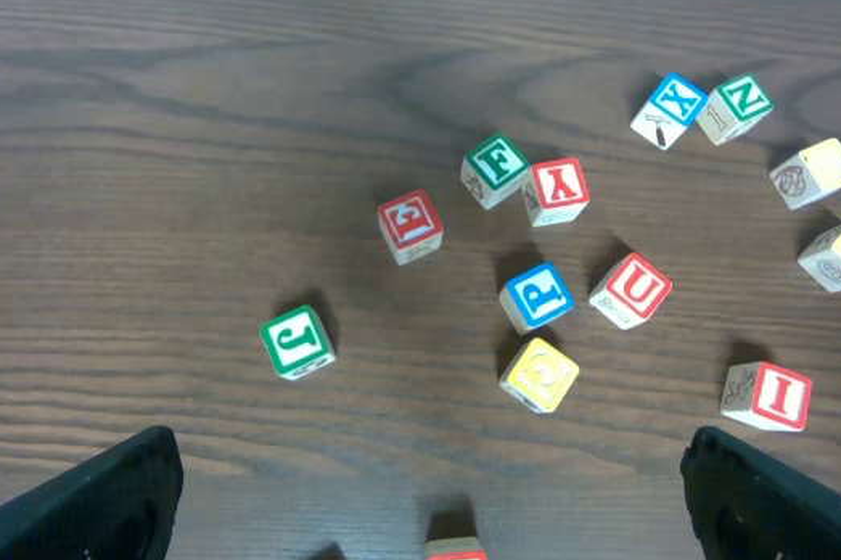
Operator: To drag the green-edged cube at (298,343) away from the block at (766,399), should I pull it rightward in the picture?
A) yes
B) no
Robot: B) no
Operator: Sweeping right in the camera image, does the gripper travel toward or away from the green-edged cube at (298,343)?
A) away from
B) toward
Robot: A) away from
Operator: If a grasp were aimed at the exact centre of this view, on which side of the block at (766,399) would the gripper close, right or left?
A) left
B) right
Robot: A) left
